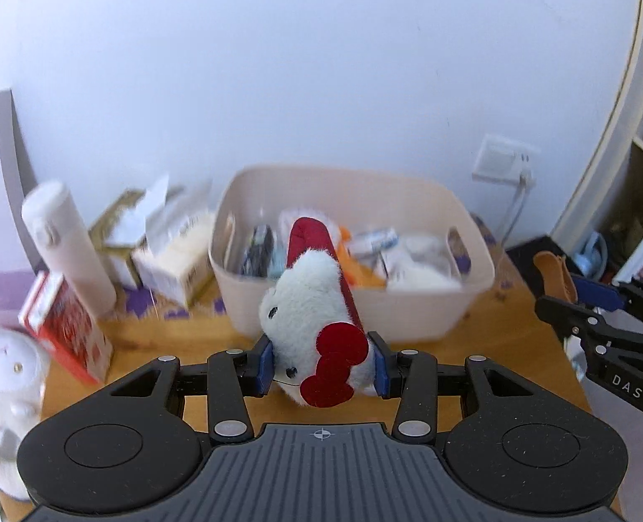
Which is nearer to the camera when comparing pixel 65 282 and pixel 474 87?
pixel 65 282

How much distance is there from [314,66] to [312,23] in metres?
0.07

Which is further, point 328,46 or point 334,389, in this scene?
point 328,46

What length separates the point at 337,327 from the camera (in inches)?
4.57

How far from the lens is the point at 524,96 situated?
1.430ft

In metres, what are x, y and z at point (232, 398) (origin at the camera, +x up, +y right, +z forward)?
(-0.036, -0.024, 0.074)

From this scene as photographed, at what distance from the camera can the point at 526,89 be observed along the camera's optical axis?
42.6 centimetres

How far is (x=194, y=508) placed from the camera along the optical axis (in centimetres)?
3.7

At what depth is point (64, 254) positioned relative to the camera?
9.25 inches

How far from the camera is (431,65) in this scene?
388 mm

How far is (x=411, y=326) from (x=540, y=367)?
0.25 meters

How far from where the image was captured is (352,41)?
0.35 metres

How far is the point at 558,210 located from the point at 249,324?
0.86 meters

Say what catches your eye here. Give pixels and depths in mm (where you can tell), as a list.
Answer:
- white bottle (69, 248): 244 mm
- red carton (65, 328): 204 mm
- red strip (310, 235)
- clip (554, 271)
- wooden table (165, 336): 326 mm
- beige bin (408, 320): 313 mm

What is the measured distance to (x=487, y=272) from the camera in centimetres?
31.7

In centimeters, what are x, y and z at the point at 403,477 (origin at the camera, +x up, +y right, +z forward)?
(-4.0, 1.5, 4.6)

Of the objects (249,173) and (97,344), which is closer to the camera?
(97,344)

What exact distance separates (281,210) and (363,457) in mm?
401
